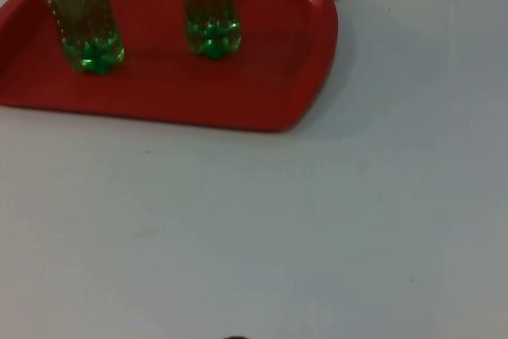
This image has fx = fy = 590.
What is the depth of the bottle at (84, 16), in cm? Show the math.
Actual span ≈ 5.6 cm
Endpoints: (56, 24), (111, 9)
Apparent span = √((111 - 56)² + (24 - 9)²) = 57 px
Distance from the camera = focal length × actual span / apparent span = 590 × 5.6 / 57 = 58.0 cm
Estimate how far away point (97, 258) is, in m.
0.484
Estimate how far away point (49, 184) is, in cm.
54.0
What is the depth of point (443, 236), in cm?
48.6
